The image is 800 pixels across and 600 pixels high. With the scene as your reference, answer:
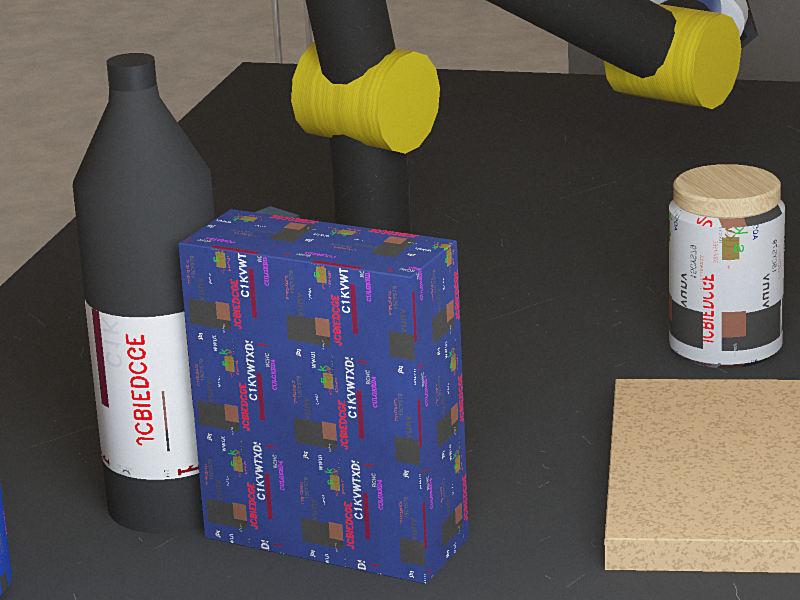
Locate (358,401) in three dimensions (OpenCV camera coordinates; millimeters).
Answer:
(-25, 62, 1424)

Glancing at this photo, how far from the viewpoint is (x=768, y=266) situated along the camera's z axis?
169.7cm

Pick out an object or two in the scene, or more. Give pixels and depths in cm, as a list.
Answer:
- bottle [141, 298]: 146.6 cm
- box [328, 391]: 143.1 cm

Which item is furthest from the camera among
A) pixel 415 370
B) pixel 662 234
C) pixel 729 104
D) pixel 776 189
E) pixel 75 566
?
pixel 729 104

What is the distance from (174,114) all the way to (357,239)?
2973 millimetres

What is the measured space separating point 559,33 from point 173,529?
1.812ft

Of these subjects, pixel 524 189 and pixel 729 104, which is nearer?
pixel 524 189

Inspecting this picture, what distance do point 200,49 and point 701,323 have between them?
10.312 ft

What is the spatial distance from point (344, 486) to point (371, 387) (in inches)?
2.99

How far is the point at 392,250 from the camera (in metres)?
1.41

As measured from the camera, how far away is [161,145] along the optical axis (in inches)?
57.02

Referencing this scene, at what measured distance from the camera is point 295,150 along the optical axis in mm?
2225

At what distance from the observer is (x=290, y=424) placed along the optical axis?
4.771 ft

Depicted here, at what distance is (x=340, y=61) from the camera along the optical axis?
68.90 inches

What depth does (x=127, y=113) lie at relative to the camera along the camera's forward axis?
1.45m

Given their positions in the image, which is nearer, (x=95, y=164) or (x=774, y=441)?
(x=95, y=164)

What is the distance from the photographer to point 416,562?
1.45 m

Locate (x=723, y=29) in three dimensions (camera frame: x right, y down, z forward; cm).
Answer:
(26.4, -22.1, 189.8)
